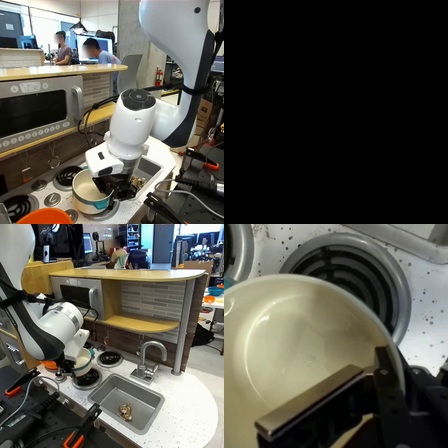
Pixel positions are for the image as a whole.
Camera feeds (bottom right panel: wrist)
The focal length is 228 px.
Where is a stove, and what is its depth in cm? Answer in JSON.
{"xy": [270, 258], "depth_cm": 22.6}
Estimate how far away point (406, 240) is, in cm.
19.7
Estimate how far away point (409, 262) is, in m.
0.205
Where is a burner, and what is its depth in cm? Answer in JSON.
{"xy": [354, 273], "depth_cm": 19.7}
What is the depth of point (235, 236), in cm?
21.3
